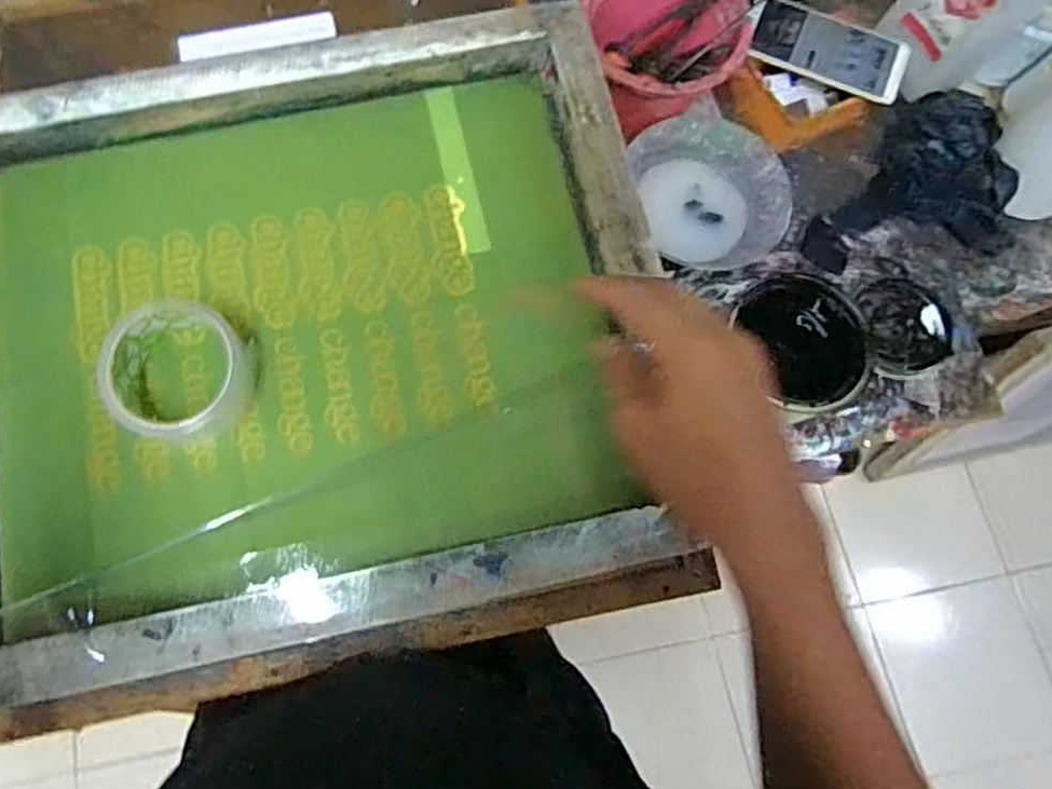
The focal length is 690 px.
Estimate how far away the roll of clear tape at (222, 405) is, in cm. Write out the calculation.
Edge pixels: (94, 372), (256, 372)
Physical span ≈ 11.2 cm
Apparent span = 256 − 94 = 162 px
Depth = focal length × physical span ÷ apparent span = 690 × 11.2 ÷ 162 = 47.7 cm
